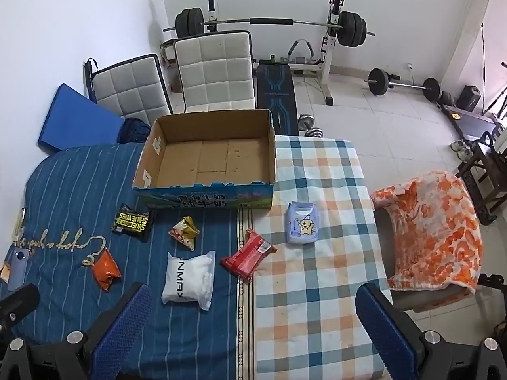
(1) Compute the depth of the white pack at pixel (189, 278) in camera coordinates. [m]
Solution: about 0.474m
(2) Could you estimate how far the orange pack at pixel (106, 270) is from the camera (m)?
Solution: about 0.492m
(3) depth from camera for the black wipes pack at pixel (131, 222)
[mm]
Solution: about 574mm
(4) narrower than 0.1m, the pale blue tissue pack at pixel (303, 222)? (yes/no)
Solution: yes
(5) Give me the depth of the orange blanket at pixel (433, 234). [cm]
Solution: about 55.9cm
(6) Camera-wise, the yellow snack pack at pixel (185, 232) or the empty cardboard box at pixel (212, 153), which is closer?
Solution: the yellow snack pack
